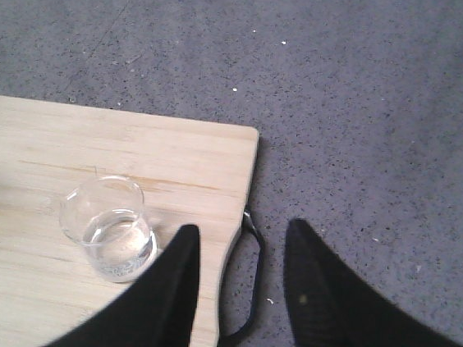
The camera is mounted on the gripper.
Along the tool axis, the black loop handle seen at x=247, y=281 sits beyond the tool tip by 136 millimeters.
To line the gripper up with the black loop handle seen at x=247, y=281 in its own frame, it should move 2 millimeters right and 124 millimeters down.
